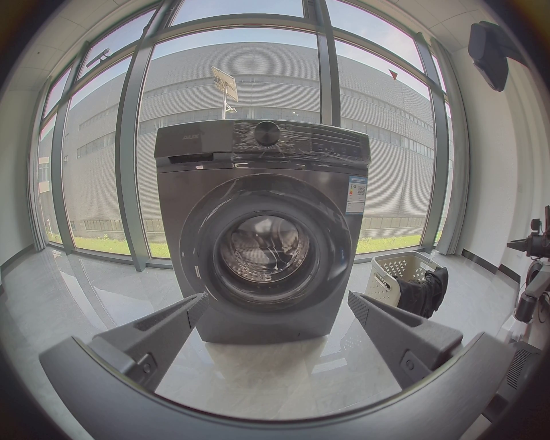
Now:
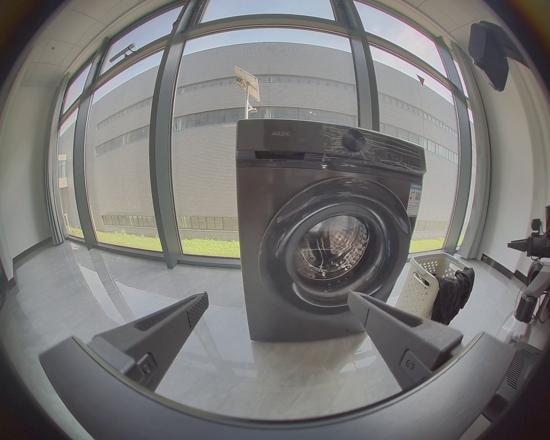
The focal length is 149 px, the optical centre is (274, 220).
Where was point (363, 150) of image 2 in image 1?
[279, 143]
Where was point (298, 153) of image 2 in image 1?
[209, 154]
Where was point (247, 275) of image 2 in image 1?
[181, 276]
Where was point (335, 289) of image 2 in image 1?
[275, 293]
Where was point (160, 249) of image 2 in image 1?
[128, 253]
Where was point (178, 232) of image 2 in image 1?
[145, 236]
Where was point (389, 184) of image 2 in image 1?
[320, 178]
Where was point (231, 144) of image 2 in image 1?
hidden
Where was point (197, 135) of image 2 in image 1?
hidden
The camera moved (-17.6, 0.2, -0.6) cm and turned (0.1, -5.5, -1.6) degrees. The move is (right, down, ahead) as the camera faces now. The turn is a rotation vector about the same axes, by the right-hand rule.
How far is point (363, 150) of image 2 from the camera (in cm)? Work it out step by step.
In image 1: (279, 143)
Lens distortion: too large to triangulate
Estimated depth ≈ 32.5 cm
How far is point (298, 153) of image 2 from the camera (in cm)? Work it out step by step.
In image 1: (209, 154)
Lens distortion: too large to triangulate
Estimated depth ≈ 33.3 cm
